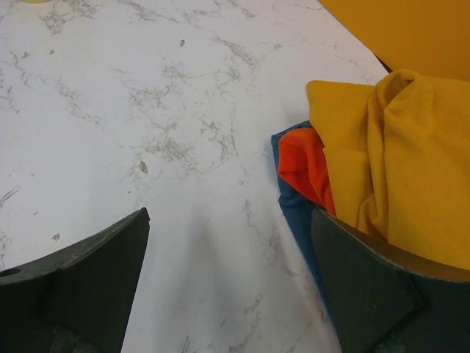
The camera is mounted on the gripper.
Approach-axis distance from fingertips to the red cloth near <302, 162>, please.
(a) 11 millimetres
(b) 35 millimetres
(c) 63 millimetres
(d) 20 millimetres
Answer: (c) 63 millimetres
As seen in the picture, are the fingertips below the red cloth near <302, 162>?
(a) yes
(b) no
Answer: (a) yes
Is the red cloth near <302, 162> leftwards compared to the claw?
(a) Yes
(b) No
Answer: (b) No
